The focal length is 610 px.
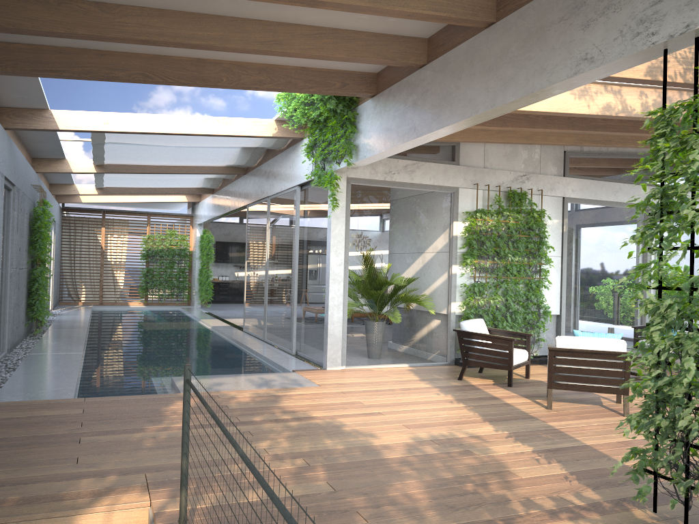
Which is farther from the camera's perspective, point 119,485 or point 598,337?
point 598,337

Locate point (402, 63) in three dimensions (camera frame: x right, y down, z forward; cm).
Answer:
(52, -194, 591)

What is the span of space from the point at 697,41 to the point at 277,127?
22.2 ft

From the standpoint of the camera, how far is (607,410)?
6248 mm

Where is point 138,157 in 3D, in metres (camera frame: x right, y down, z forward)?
(-3.98, -1.97, 11.44)

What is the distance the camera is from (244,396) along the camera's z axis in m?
6.39

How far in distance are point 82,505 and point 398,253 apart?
594cm

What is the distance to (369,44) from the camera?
225 inches

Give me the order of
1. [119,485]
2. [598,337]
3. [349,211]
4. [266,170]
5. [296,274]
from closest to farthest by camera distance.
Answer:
[119,485]
[598,337]
[349,211]
[296,274]
[266,170]

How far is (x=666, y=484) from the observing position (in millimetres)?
4047

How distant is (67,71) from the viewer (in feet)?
19.0

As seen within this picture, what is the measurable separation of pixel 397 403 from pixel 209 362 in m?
3.85

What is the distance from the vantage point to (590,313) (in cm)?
1007

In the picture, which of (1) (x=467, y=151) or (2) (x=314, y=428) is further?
(1) (x=467, y=151)

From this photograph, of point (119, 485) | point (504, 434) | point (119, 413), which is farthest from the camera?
point (119, 413)

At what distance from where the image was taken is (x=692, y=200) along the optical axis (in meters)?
3.18

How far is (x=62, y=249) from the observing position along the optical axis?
1971cm

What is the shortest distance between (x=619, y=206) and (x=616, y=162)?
75cm

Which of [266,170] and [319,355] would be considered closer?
[319,355]

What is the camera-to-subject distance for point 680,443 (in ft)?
10.8

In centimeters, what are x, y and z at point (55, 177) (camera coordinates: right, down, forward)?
(-708, -203, 1459)

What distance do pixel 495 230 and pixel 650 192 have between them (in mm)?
5644

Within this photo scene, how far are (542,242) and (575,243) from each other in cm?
88
